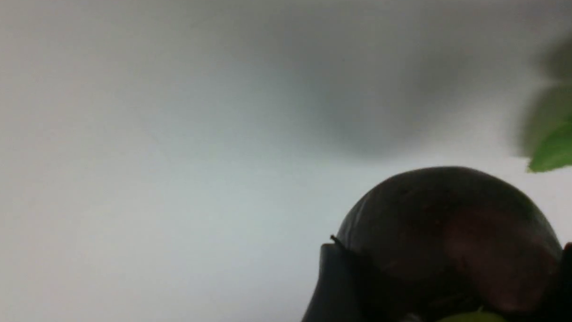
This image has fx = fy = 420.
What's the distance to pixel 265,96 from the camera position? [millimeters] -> 181 mm
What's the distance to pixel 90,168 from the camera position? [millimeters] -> 202 mm
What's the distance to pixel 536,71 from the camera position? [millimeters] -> 168 mm
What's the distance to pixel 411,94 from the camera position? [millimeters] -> 175 mm
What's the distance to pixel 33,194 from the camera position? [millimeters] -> 210 mm
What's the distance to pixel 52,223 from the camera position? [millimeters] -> 216 mm
